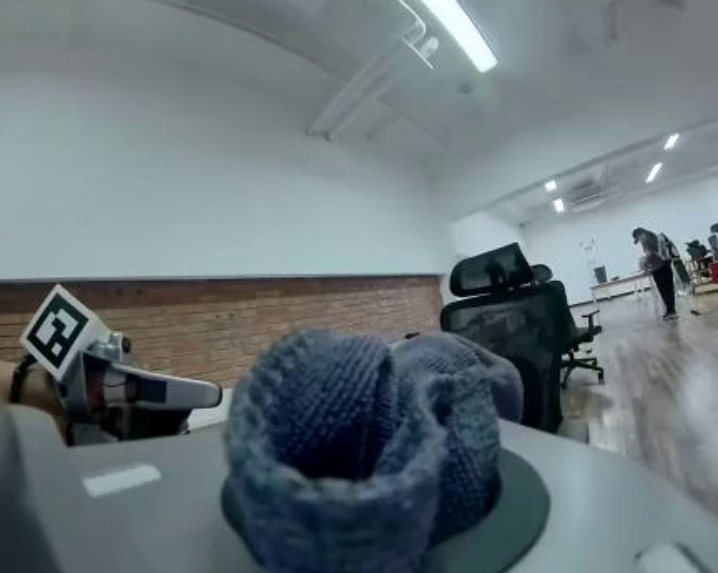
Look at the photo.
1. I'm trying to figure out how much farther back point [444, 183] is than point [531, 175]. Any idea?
about 0.84 meters
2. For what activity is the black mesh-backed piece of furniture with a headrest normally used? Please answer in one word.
Sitting
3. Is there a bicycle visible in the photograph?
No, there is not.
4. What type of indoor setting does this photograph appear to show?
An office or workspace
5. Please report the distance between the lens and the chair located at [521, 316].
about 0.79 meters
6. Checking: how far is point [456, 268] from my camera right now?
about 1.03 meters
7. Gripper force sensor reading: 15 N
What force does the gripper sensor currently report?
The gripper force sensor reports 15 N.
